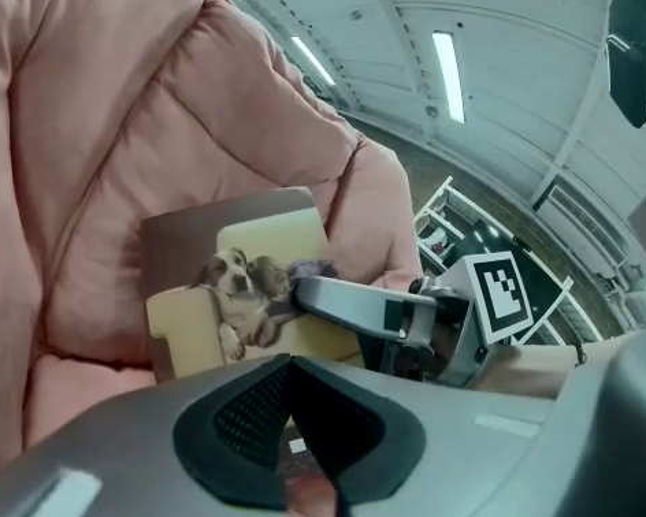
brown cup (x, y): Can't see any brown cup.
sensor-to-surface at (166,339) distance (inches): 5
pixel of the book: (262,252)
